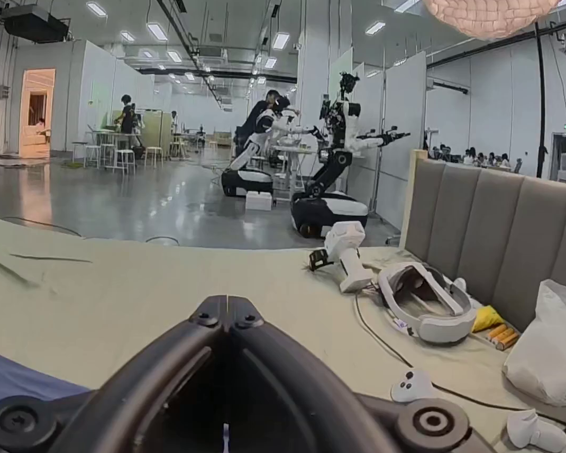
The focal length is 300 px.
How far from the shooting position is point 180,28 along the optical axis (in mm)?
6122

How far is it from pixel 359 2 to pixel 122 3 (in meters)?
5.735

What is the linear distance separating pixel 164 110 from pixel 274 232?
519.2cm

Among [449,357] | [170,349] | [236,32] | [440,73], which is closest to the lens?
[170,349]

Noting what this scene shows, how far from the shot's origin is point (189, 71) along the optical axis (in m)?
6.297

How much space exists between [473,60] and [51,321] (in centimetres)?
899.7

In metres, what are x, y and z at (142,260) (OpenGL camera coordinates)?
(-0.411, -0.112, -0.827)

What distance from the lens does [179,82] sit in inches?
249.95

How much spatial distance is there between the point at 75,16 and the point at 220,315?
28.107 ft

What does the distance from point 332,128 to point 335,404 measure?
9.151ft

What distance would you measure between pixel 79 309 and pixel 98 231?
2.067m

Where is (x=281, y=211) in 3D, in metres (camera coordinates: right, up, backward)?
(-0.014, 0.167, -3.500)

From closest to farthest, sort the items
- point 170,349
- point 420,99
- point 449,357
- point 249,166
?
point 170,349 → point 449,357 → point 420,99 → point 249,166

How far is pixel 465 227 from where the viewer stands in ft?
2.648

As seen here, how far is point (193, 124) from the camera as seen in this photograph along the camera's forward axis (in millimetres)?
6423

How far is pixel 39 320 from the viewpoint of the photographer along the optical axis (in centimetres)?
44.8

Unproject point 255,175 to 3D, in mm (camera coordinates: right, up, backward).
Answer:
(-367, 672, -3965)

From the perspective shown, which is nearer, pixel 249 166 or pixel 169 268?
pixel 169 268

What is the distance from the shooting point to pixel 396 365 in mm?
527

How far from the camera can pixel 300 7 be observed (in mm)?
5456

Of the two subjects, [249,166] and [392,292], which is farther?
[249,166]

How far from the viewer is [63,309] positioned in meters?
0.510

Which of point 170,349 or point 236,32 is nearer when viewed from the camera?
point 170,349
